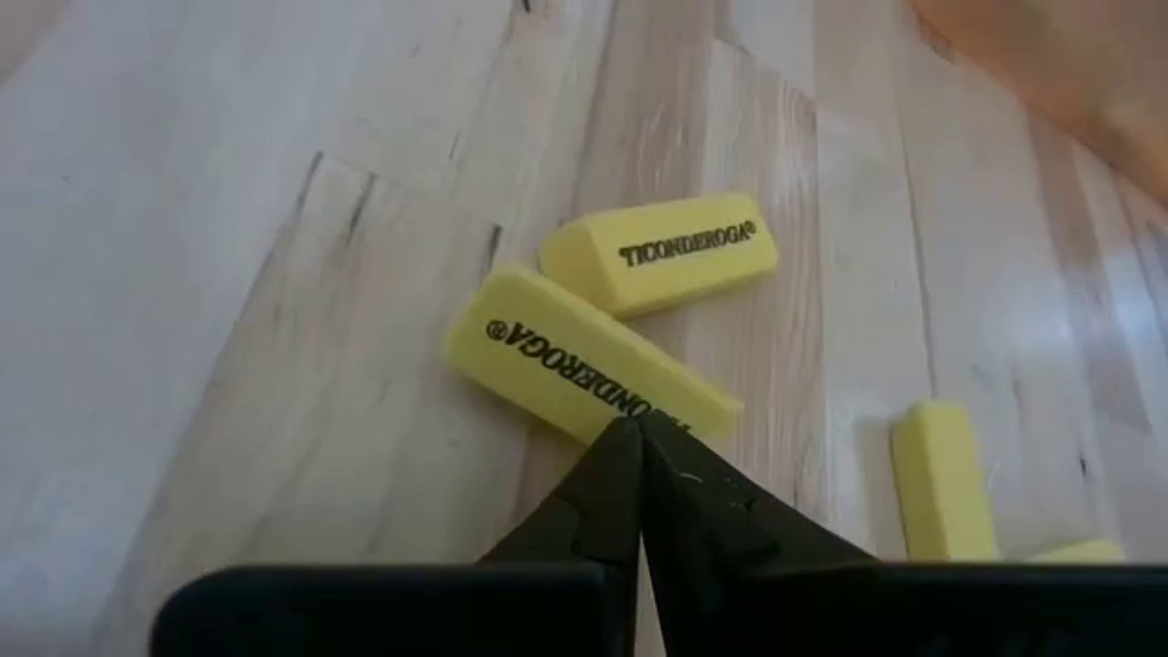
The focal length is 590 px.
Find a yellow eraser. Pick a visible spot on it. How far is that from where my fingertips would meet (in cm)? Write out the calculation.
Where the fingertips would meet: at (642, 437), depth ≈ 11.0 cm
Yellow eraser: at (639, 258), depth ≈ 12.9 cm
Forward = object depth - fingertip depth = 12.9 - 11.0 = 1.9 cm
Right of the fingertips ≈ 0.1 cm
Down from the fingertips ≈ -3.6 cm
Straight-line distance = sqrt(forward^2 + right^2 + down^2) = sqrt(1.9^2 + 0.1^2 + (-3.6)^2) = 4.1 cm
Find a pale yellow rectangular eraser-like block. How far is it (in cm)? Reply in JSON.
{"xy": [946, 513], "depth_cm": 14.8}
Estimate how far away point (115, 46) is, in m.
0.10
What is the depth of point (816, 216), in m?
0.18
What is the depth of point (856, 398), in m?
0.16
